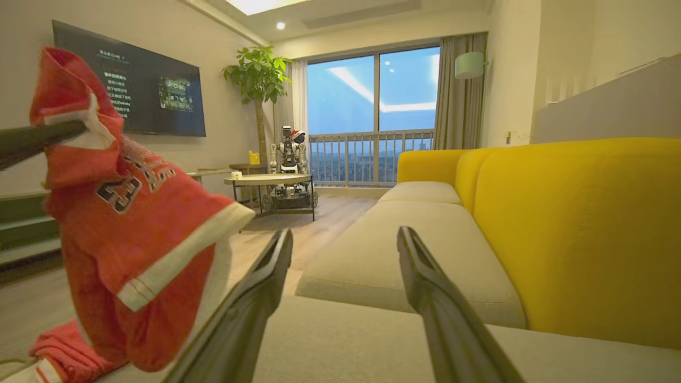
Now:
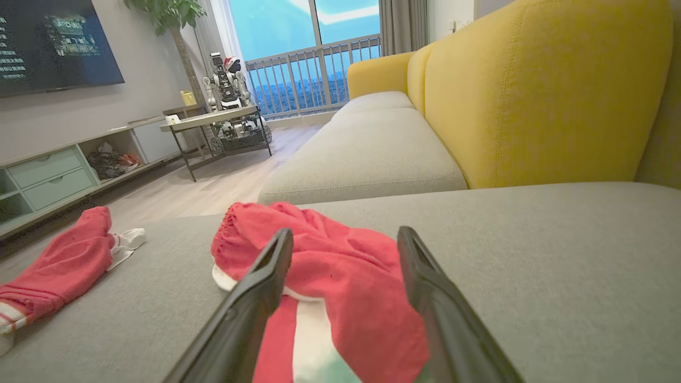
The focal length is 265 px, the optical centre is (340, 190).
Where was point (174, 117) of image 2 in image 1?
[239, 173]
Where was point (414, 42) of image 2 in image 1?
[466, 140]
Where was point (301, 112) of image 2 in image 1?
[348, 184]
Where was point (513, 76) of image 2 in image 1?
[586, 219]
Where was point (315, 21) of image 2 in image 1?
[376, 110]
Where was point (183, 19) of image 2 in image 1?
[267, 95]
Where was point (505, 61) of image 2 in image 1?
[578, 203]
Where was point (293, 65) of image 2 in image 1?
[350, 143]
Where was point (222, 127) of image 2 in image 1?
[276, 187]
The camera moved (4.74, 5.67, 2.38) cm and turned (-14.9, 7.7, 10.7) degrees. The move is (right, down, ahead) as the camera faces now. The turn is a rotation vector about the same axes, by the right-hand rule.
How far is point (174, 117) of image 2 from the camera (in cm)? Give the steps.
Match in image 1: (239, 173)
Lens distortion: small
With the camera's turn undone = (239, 173) rotated by (14.9, -7.7, -10.7) degrees = (182, 123)
Shift in x = 182 - 174 = 8 px, too small to triangulate
Estimated depth ≈ 198.7 cm
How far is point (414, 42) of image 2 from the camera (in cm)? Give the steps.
Match in image 1: (466, 140)
Lens distortion: small
With the camera's turn undone = (466, 140) rotated by (14.9, -7.7, -10.7) degrees = (416, 47)
Shift in y = 47 - 42 = 5 px, too small to triangulate
Estimated depth ≈ 303.3 cm
